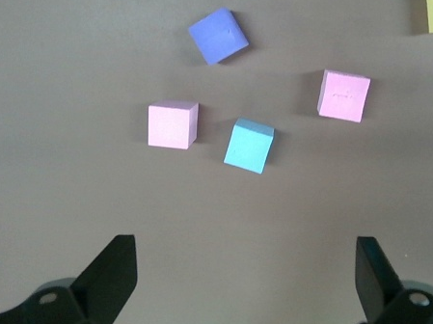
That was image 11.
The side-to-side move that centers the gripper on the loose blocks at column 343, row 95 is 12 centimeters to the right.
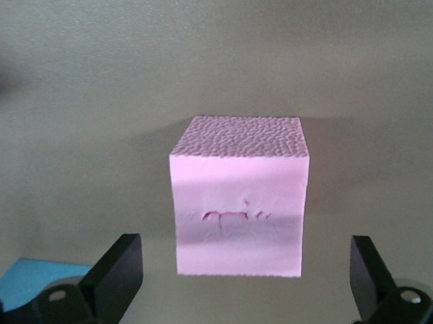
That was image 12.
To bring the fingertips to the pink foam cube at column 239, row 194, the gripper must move 0 centimeters to the left, 3 centimeters up and 1 centimeter forward.
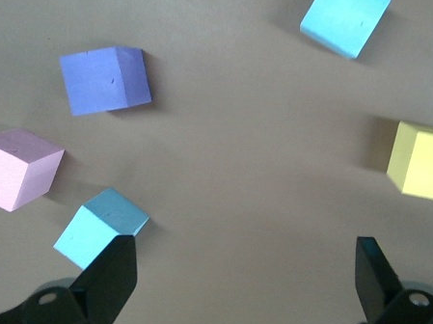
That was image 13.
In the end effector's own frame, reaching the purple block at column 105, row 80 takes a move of 15 centimeters to the left, 8 centimeters up and 21 centimeters forward.
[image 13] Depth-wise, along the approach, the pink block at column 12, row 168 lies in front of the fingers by 22 centimeters.
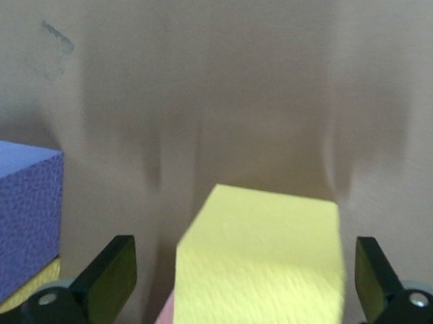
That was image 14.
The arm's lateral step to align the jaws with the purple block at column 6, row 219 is 10 centimeters to the left.
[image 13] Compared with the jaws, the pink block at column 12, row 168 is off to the left.
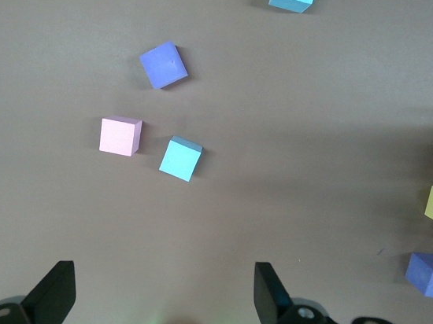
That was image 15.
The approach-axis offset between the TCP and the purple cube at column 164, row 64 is 37 centimeters.
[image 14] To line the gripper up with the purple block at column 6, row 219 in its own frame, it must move 2 centimeters up.
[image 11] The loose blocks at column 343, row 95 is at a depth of 53 centimeters.
